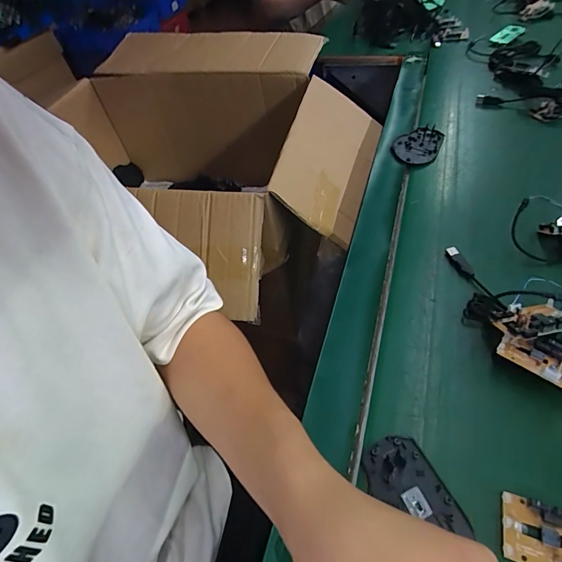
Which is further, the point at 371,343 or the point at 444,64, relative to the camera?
the point at 444,64

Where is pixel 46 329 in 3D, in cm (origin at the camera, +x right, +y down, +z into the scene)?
(-12.8, 2.6, 21.4)

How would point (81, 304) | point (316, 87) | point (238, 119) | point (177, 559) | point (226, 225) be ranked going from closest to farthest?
point (81, 304), point (177, 559), point (226, 225), point (316, 87), point (238, 119)

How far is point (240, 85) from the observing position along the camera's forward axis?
2.592 feet

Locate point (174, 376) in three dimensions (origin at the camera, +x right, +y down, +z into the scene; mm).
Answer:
(-92, 82, 332)

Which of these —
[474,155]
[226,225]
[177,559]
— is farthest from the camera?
[474,155]

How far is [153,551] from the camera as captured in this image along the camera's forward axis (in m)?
0.332

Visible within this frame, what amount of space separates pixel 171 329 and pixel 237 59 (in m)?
0.828

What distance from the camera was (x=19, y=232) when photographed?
0.192 meters

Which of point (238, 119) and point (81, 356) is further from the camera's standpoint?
point (238, 119)

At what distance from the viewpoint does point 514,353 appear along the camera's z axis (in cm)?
35.0

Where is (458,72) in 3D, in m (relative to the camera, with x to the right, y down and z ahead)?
(0.407, -0.480, 0.823)

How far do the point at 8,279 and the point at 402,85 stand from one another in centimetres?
81.7

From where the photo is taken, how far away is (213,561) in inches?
16.19

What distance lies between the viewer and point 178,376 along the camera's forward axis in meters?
0.329

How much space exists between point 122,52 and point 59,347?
1.083 m

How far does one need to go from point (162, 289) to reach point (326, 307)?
2.450 feet

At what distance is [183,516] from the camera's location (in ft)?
1.393

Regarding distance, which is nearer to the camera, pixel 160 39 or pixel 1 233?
pixel 1 233

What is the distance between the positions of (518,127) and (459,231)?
0.313 m

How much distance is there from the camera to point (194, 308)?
335 mm

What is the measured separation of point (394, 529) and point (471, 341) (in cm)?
27.3

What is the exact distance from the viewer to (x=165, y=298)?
30.2cm
